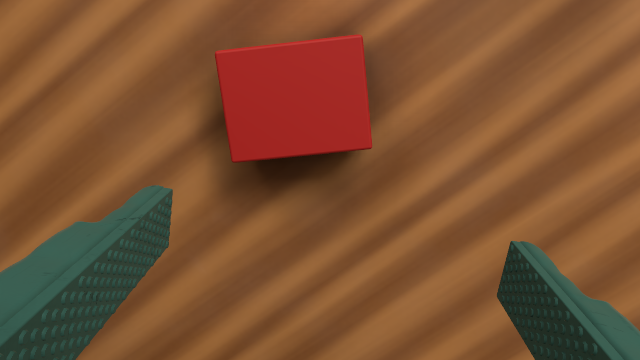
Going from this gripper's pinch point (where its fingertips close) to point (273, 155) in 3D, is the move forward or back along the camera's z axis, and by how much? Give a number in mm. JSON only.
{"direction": "forward", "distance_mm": 131}

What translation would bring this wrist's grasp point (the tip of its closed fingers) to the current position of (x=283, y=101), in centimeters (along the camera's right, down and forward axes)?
(-2.9, -7.2, 12.2)

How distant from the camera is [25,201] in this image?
0.41 meters

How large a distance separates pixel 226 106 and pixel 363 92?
0.09 metres

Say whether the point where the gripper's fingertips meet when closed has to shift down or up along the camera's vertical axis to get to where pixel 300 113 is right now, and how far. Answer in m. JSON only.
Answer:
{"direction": "up", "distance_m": 0.065}

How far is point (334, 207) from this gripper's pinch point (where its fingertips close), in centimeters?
19.2

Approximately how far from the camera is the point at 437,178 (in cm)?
39.0

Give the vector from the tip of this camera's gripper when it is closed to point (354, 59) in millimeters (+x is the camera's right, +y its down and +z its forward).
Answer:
(14, -96, 114)

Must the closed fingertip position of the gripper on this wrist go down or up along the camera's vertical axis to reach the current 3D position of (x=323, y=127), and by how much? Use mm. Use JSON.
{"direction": "up", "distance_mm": 57}

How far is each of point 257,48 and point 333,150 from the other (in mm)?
77

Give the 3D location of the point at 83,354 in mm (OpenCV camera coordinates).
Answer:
(-194, 143, 439)

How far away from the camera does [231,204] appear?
40.1 centimetres

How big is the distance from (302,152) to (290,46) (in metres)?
0.07

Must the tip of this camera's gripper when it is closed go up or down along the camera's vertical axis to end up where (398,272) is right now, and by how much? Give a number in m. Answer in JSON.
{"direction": "down", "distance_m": 0.046}

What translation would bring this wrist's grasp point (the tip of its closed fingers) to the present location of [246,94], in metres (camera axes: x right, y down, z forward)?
(-0.052, -0.077, 0.122)

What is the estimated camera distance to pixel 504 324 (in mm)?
418

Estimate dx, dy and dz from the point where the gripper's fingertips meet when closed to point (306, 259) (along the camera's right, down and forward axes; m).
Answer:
(-0.017, 0.036, 0.203)

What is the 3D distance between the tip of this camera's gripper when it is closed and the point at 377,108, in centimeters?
19.0

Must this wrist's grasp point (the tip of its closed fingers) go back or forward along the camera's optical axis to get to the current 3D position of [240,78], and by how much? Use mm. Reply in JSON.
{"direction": "forward", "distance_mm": 120}

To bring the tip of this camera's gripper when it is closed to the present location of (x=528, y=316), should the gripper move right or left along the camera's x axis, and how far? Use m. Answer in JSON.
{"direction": "right", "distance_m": 0.062}
